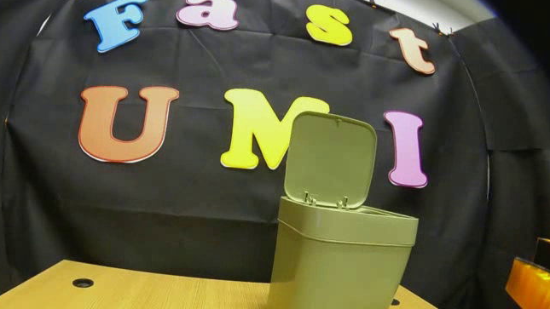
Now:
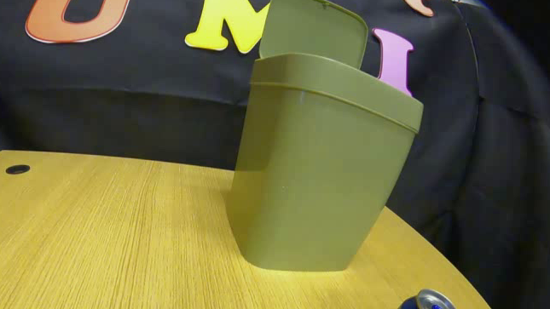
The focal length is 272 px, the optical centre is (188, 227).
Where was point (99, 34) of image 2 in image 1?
[146, 155]
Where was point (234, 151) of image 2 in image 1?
[270, 262]
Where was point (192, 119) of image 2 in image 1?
[232, 237]
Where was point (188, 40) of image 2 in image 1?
[223, 160]
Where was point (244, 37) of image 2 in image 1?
[271, 152]
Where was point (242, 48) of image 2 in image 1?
[271, 164]
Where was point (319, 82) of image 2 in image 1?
[329, 232]
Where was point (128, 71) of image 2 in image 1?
[174, 193]
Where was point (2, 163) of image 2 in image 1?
[68, 275]
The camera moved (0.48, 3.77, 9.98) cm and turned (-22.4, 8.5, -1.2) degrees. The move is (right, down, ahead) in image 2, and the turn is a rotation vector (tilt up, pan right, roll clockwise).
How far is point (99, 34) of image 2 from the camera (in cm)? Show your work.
Match in image 1: (146, 155)
Lens distortion: too large to triangulate
Depth by eye ≈ 46.3 cm
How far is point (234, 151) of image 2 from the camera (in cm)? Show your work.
Match in image 1: (270, 262)
Lens distortion: too large to triangulate
Depth by eye ≈ 64.8 cm
